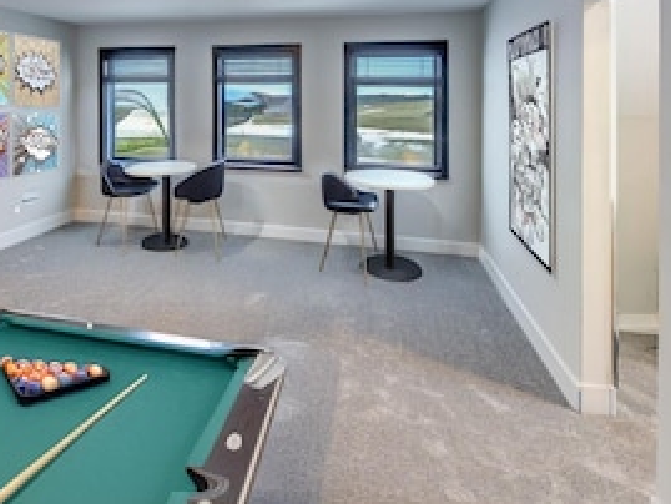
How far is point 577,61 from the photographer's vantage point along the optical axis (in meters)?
3.37

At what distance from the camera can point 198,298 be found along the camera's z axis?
4.81m

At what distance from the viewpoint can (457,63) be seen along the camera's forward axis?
21.4ft

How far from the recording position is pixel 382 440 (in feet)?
10.2

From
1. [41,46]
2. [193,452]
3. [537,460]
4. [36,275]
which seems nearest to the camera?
[193,452]

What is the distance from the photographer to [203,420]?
1.86 m

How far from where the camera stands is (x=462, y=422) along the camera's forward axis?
3366 mm

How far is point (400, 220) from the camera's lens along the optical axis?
689 centimetres

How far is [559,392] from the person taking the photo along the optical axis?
376 cm

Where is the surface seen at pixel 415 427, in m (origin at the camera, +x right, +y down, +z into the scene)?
(0.30, 0.77, 3.27)

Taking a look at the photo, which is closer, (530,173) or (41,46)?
(530,173)

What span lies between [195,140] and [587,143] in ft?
14.7

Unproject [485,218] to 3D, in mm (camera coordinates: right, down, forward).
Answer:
(1238, -349, 6435)

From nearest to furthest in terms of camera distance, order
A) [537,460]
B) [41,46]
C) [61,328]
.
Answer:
[61,328]
[537,460]
[41,46]

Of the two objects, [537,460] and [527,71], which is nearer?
[537,460]

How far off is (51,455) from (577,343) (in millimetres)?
2688

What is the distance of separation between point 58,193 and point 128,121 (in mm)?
1159

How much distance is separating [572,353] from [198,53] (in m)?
4.75

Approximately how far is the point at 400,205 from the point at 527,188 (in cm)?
249

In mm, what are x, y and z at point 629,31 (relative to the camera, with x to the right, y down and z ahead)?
(1588, -1284, 4124)

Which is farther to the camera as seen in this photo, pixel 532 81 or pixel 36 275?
pixel 36 275

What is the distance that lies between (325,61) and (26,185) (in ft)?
10.9

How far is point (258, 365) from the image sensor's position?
2112 mm
